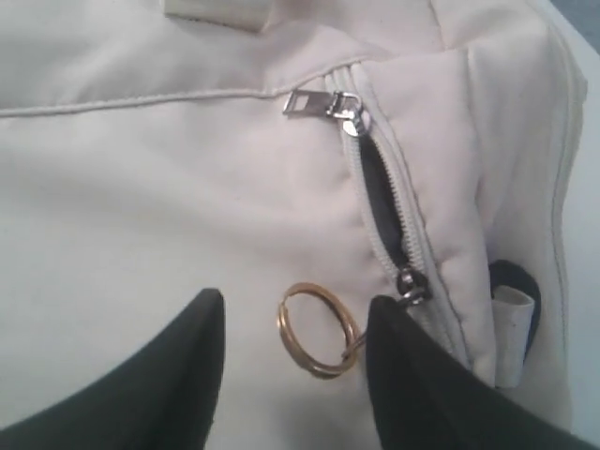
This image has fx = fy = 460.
> For this image, determine the depth of the surface at (224, 257). (in cm)
~17.7 cm
> What is the distance between the camera and the surface at (203, 115)? (in cm)
~18.3 cm
> Give me the depth of the surface at (232, 368). (in cm)
~17.2 cm
